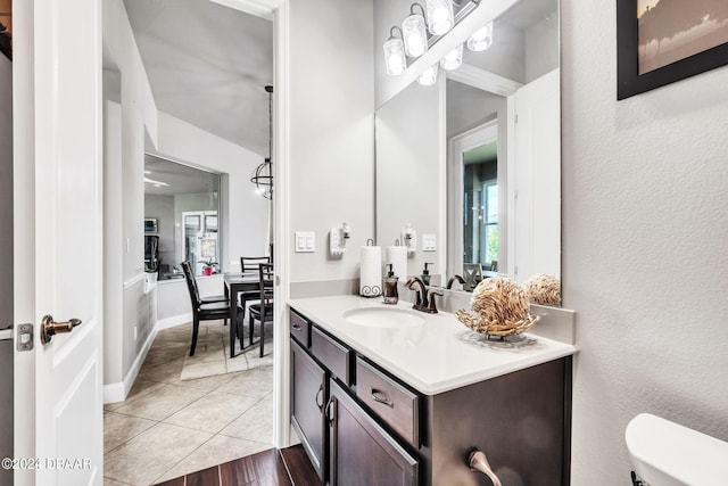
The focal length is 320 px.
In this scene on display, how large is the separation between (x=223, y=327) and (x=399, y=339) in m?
3.91

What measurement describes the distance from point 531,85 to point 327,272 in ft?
4.49

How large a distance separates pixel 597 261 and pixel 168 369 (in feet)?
11.0

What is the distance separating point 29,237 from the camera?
74cm

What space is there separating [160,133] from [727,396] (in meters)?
5.08

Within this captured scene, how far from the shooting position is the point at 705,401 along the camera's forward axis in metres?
0.76

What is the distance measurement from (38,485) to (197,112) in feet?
14.0

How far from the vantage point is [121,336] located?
2316 millimetres

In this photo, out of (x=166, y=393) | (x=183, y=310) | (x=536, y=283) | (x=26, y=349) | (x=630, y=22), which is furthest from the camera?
(x=183, y=310)

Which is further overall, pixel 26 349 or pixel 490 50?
pixel 490 50

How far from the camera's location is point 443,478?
78 cm

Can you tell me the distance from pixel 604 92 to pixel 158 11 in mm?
2988

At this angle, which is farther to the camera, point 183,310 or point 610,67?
point 183,310

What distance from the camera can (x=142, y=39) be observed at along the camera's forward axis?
9.04 ft

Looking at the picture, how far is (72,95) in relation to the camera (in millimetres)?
1021

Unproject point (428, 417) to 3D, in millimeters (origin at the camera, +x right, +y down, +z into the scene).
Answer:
(158, 427, 782)

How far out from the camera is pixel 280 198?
1.80m

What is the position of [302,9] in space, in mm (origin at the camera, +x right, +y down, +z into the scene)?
(-358, -1347, 1843)

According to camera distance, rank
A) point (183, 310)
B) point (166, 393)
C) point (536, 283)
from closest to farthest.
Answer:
point (536, 283) < point (166, 393) < point (183, 310)

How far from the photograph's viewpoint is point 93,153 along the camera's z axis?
1.23 metres

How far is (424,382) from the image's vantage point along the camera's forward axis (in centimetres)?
76

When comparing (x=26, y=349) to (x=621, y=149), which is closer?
(x=26, y=349)

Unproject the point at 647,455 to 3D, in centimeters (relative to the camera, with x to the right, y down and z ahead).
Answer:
(58, 43, 65)
